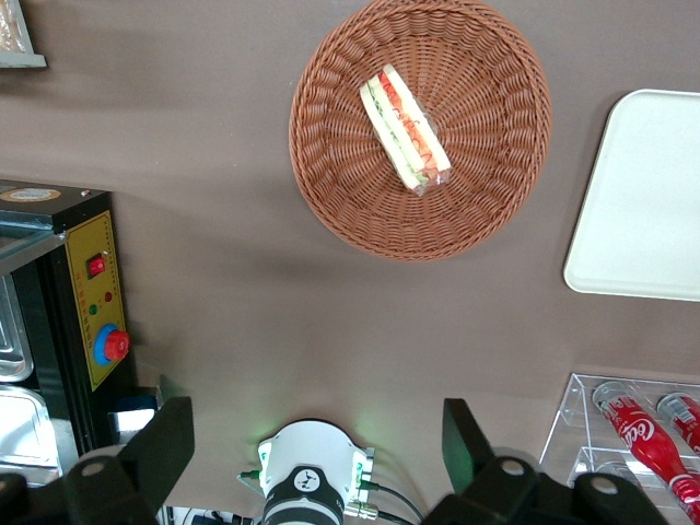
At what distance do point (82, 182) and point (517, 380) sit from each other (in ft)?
2.299

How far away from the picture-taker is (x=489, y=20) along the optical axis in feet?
1.398

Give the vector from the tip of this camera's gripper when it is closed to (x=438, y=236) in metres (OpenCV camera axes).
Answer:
(0.121, -0.093, 0.380)

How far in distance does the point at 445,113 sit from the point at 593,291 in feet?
1.083

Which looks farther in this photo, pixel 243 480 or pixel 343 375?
pixel 243 480

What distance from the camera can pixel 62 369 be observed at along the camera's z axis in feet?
1.725

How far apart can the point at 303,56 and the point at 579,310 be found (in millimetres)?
513

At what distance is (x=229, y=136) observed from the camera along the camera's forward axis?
0.538 metres

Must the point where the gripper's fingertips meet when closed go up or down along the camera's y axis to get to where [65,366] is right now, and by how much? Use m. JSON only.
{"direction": "down", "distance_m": 0.071}

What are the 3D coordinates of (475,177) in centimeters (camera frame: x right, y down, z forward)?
(15.4, -11.4, 53.4)

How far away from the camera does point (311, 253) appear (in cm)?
59.8

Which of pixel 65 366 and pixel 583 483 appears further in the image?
pixel 65 366

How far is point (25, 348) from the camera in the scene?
0.528m

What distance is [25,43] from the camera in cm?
48.9

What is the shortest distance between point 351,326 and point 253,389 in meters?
0.206

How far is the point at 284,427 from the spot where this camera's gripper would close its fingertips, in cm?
60.7

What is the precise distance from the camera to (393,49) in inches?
18.88

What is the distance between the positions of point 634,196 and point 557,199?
0.098m

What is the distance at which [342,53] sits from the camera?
0.459 m

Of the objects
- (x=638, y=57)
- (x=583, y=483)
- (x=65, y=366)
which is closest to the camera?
(x=583, y=483)

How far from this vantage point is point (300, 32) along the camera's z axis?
0.487 m

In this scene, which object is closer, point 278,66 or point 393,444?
point 278,66

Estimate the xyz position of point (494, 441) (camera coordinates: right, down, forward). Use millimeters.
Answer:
(244, 298, 726)

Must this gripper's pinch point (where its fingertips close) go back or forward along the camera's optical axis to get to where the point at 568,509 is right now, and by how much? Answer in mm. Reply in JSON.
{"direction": "back", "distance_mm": 67}

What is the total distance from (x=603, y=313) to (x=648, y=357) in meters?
0.113

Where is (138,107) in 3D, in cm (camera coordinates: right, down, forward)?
(-26.9, -20.1, 52.8)

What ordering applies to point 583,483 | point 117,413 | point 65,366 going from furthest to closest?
point 117,413 > point 65,366 > point 583,483
